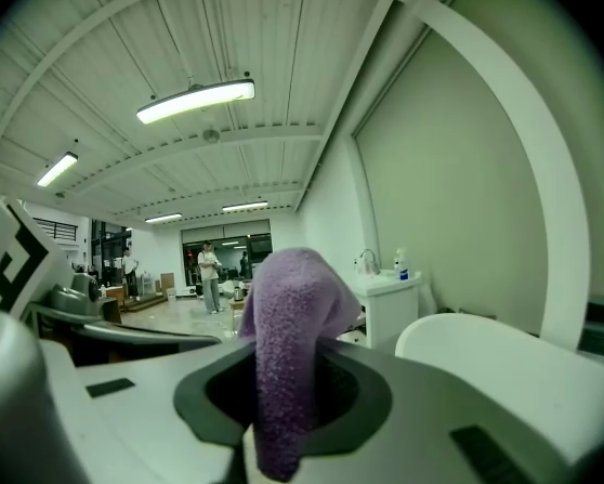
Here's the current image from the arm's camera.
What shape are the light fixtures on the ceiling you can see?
Long, narrow bars
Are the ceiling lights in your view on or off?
On
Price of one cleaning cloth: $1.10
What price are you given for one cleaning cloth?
One cleaning cloth costs $1.10.
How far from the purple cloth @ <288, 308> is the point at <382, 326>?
1.19 m
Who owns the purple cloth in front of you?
Can't tell from the photo
